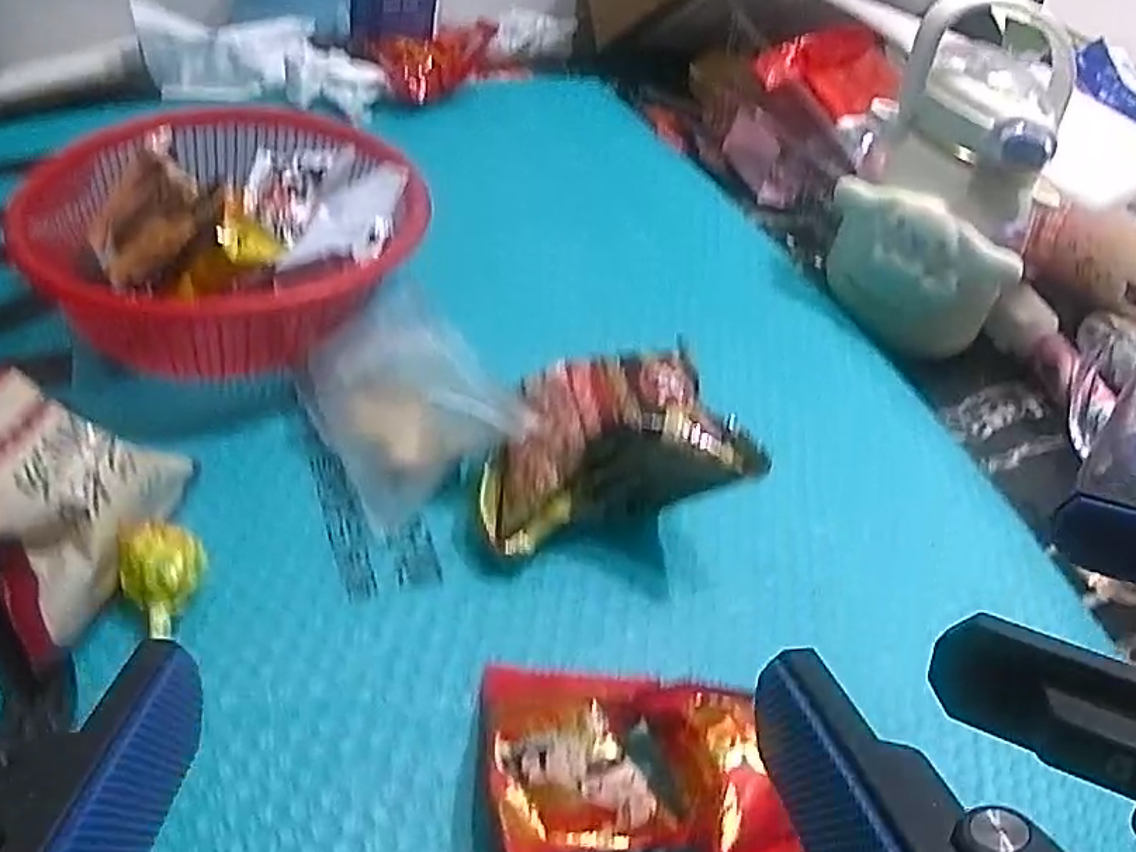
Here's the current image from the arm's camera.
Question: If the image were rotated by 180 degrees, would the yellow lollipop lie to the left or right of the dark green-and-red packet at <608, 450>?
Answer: Right

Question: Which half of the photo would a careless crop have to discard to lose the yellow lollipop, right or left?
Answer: Left

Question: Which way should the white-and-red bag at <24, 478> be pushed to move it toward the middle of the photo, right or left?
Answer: Right

